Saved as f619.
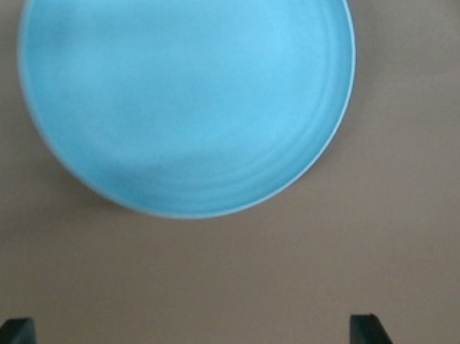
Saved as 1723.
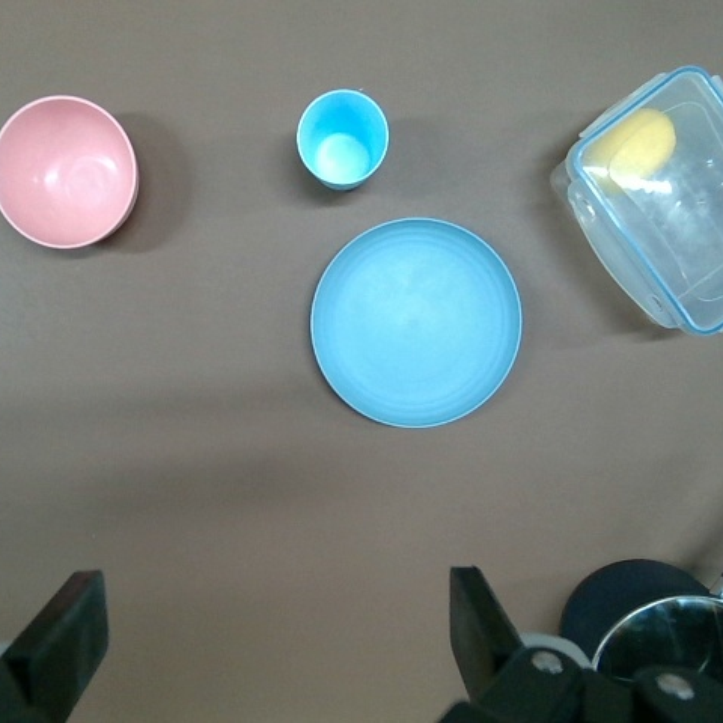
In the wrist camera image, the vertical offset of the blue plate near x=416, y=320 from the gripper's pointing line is 55 mm up.
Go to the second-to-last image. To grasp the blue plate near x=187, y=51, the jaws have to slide left.
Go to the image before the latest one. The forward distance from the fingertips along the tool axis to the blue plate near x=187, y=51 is 182 mm.
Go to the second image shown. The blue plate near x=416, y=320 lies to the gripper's right.
